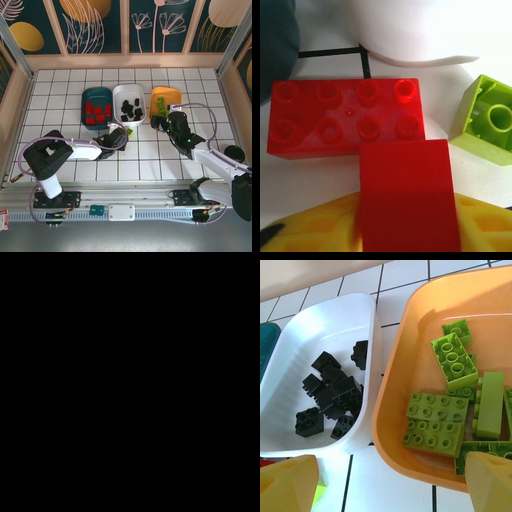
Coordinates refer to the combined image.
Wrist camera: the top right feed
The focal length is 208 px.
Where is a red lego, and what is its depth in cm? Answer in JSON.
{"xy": [406, 183], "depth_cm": 6.9}
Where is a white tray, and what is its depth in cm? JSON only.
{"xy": [455, 31], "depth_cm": 7.9}
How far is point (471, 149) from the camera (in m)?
0.10
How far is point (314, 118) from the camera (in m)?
0.08
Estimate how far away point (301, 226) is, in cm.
6.5
